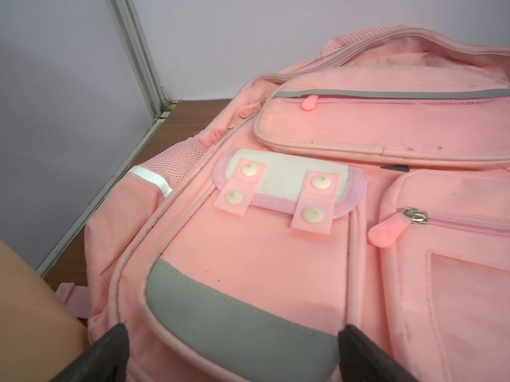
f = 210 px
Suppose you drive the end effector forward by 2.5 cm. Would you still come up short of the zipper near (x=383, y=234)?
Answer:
yes
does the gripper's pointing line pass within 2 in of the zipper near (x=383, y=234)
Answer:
no
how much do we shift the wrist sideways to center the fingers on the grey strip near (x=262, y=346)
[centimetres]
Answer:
1.5 cm to the right
